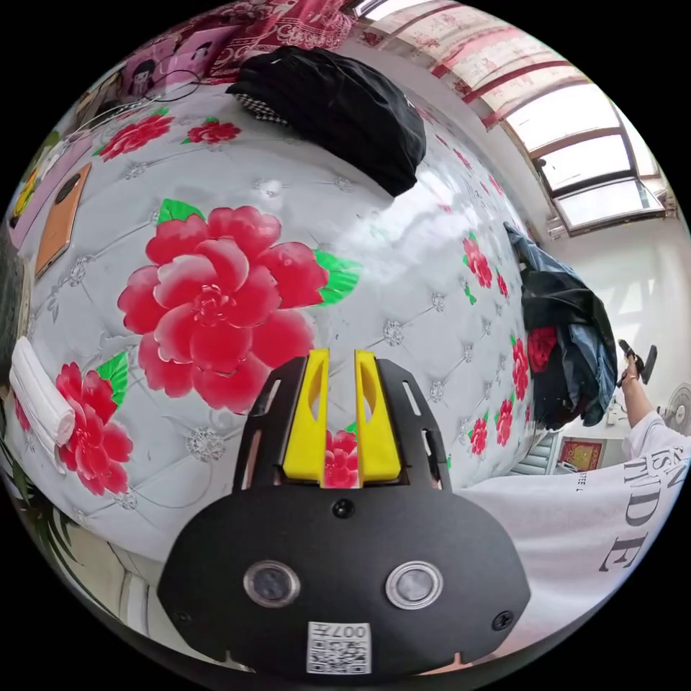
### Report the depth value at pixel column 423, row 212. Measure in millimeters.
327 millimetres.

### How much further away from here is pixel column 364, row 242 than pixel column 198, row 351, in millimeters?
97 millimetres.

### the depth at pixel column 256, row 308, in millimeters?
172 millimetres.

